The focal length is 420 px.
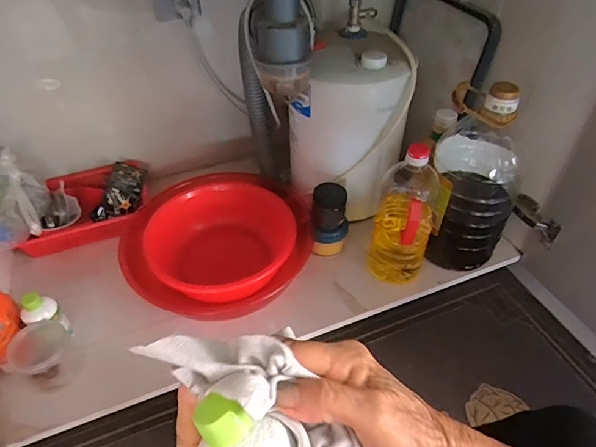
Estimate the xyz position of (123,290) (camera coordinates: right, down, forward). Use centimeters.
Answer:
(-32.3, 12.5, 78.7)

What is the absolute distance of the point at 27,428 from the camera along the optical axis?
0.660 m

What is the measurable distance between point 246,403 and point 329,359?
0.056 m

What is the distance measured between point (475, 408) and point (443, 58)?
0.660 meters

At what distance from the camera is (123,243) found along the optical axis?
0.768 m

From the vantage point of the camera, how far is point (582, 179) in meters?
0.734

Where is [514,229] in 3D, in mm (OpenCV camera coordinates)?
(436, 13, 855)

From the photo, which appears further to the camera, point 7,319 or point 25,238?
point 25,238

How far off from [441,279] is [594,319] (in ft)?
0.863

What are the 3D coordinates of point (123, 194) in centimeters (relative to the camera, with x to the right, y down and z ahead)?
(-37.1, -6.2, 90.1)

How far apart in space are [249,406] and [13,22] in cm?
93.5

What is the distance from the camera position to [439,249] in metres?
0.814

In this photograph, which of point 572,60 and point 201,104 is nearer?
point 572,60

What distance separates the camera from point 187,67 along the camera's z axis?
91.8 centimetres

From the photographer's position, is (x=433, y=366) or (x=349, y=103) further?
(x=433, y=366)

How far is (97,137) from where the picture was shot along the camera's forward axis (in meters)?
0.978

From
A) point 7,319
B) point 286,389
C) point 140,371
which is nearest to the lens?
point 286,389

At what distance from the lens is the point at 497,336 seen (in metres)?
0.845

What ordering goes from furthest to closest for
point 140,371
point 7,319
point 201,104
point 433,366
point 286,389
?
point 201,104, point 433,366, point 140,371, point 7,319, point 286,389

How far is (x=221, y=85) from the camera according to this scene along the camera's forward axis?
93.4 centimetres

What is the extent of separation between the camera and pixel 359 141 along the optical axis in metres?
0.799

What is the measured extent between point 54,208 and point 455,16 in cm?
89.0

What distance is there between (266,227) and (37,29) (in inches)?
23.49
